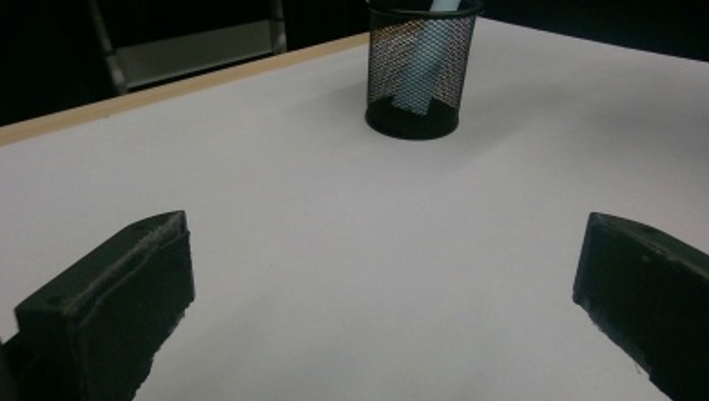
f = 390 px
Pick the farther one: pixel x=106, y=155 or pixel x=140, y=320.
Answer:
My answer is pixel x=106, y=155.
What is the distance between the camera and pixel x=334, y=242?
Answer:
Looks like 22.7 centimetres.
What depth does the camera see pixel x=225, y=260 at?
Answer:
Roughly 21.3 centimetres.
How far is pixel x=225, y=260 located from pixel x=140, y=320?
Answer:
~15.2 centimetres
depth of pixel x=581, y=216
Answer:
It's about 25.2 centimetres away.
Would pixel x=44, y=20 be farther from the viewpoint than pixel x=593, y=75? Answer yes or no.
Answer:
yes
